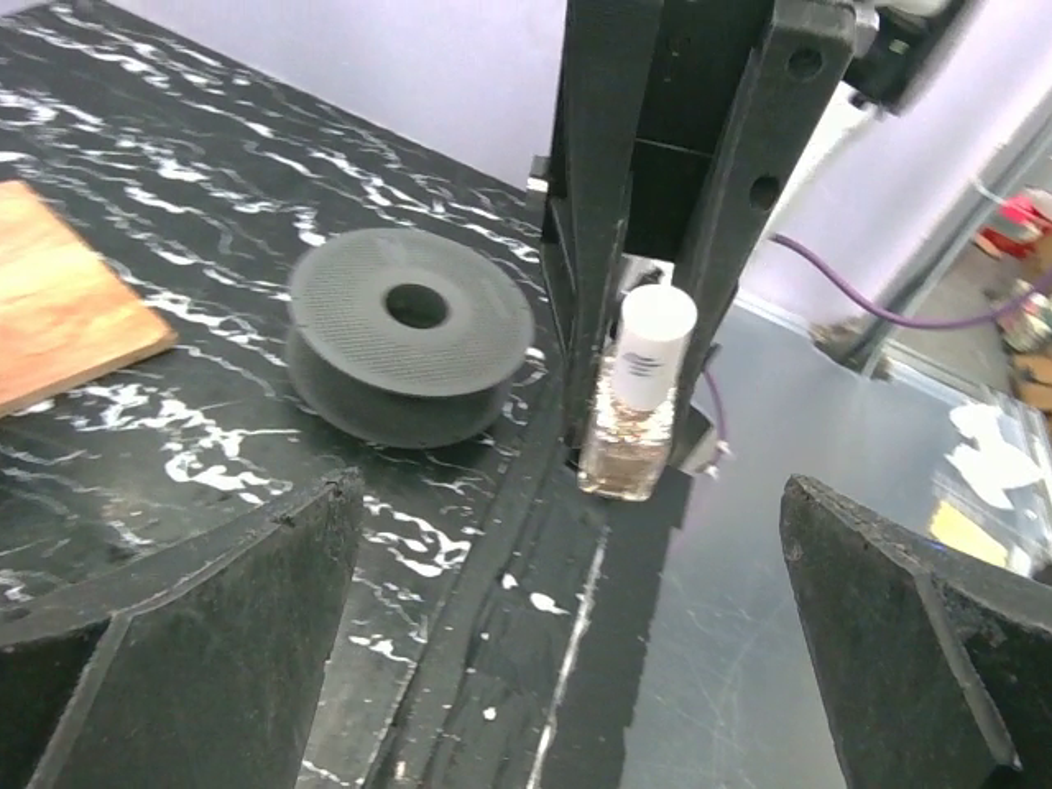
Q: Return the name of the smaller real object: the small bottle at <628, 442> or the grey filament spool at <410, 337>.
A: the small bottle
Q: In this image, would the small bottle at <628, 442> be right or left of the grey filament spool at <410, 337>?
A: right
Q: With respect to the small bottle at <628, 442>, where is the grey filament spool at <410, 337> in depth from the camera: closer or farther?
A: farther
